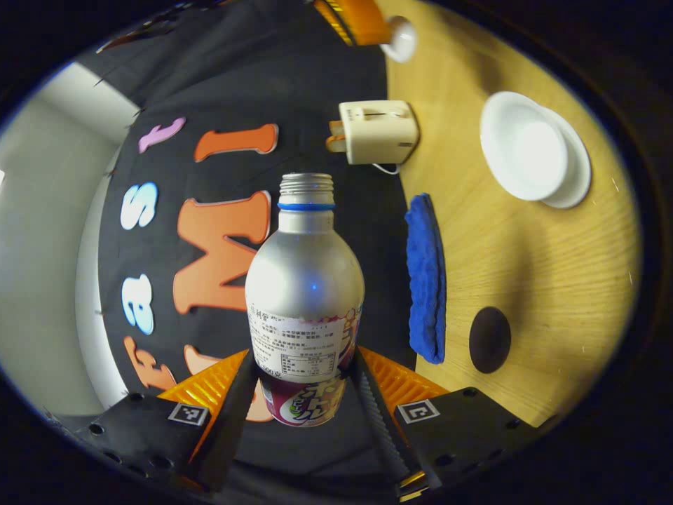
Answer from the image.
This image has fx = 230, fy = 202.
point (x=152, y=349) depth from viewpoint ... 18 in
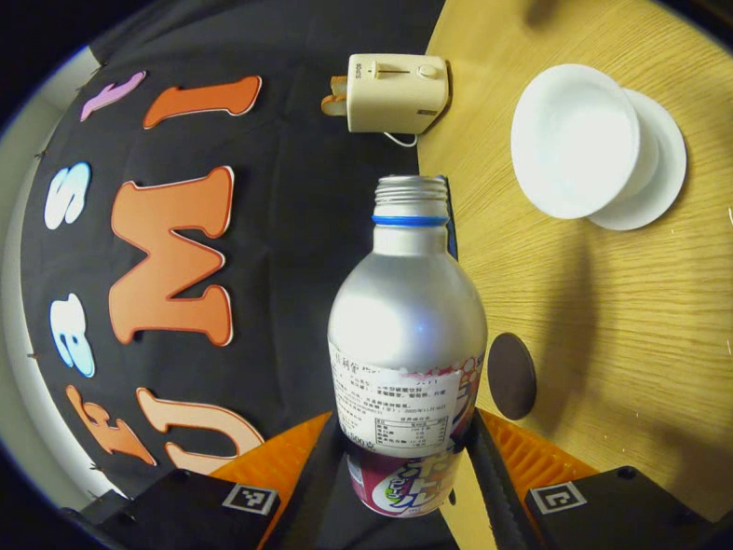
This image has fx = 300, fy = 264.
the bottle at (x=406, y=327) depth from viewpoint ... 3 in
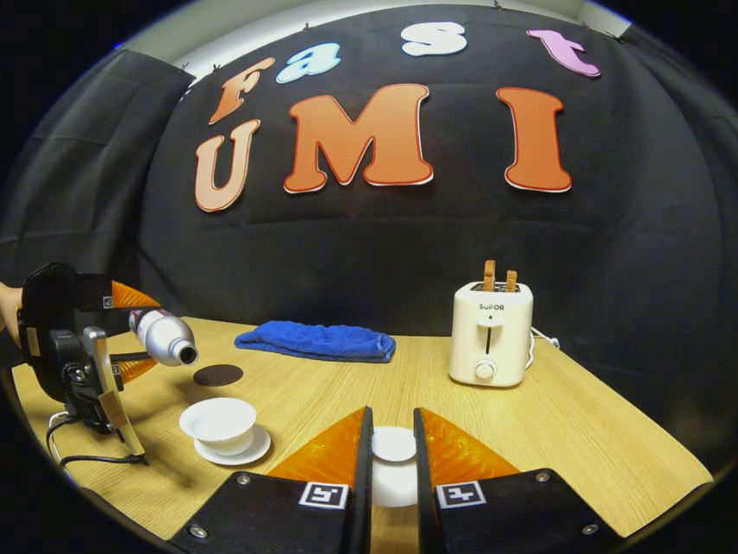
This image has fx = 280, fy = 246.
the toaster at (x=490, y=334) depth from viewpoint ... 14 in
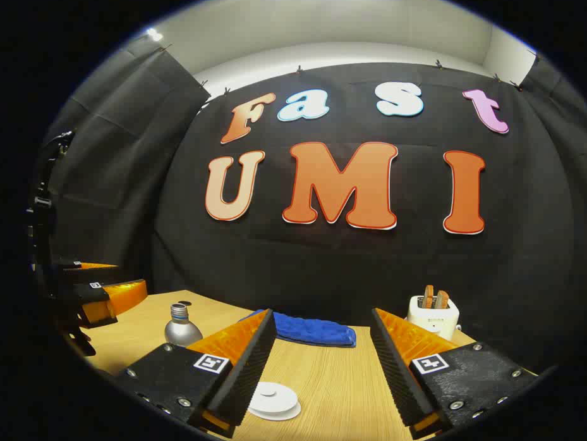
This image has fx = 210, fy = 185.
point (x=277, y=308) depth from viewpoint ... 26 in
